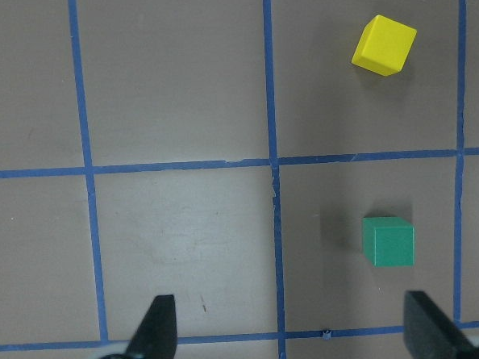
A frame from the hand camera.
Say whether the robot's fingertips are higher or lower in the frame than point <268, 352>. Higher.
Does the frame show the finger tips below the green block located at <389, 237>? Yes.
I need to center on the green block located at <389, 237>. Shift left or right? Right.
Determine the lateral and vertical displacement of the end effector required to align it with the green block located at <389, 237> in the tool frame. Right by 14.2 cm / down by 5.9 cm.
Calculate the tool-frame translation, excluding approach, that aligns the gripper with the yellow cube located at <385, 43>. Right by 13.0 cm / up by 16.6 cm.
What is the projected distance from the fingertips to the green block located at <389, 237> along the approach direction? Approximately 28.3 cm.
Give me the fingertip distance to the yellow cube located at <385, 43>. Approximately 35.4 cm.
